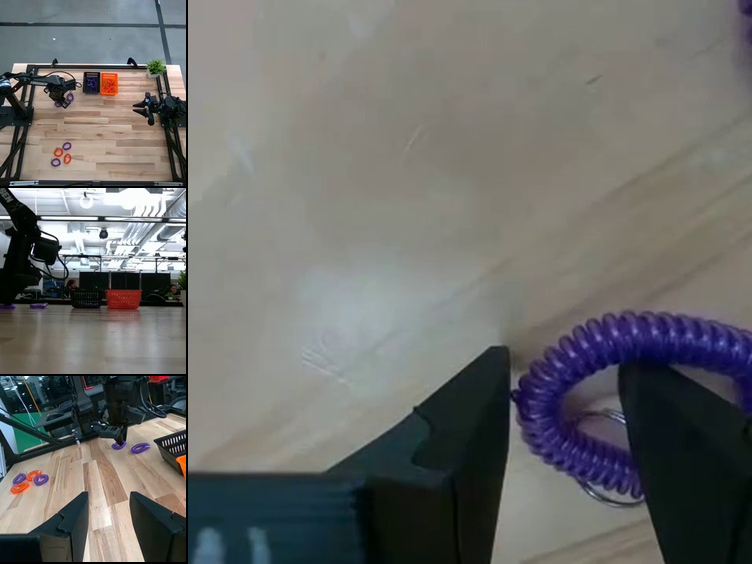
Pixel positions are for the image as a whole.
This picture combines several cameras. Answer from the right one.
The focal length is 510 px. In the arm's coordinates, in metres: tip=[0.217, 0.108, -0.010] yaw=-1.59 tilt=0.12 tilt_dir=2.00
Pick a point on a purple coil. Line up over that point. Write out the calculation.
Purple coil: pixel (657, 336)
Going straight down, the gripper lands at: (578, 375)
Offset right in the picture: about 0.014 m
Offset up in the picture: about 0.017 m
Picture right, in the arm's axes = (cos(yaw), sin(yaw)) = (cos(-1.59), sin(-1.59)) = (-0.019, -1.000)
Picture up, in the arm's axes = (-sin(yaw), cos(yaw)) = (1.000, -0.019)
Move = offset right * picture right + offset up * picture up = 0.014 * (-0.019, -1.000) + 0.017 * (1.000, -0.019) = (0.017, -0.014) m
New position = tip + move = (0.217, 0.108) + (0.017, -0.014) = (0.234, 0.094) m
Length of the move = sqrt(0.017^2 + (-0.014)^2) = 0.022 m
Lined up already (within 0.02 m)? 0.022 >= 0.02, so no
